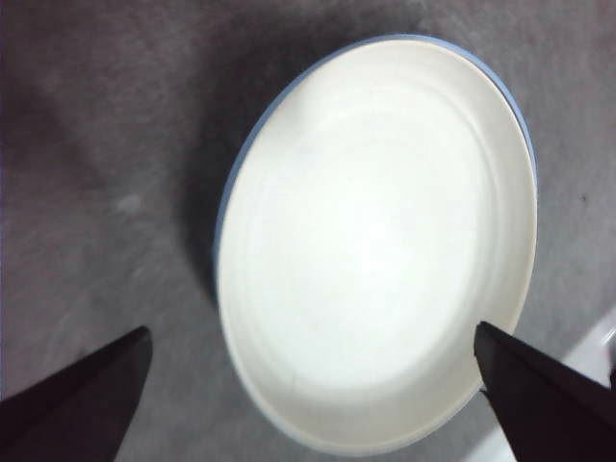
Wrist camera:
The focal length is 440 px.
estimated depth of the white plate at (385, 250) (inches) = 9.7
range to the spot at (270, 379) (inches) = 8.4
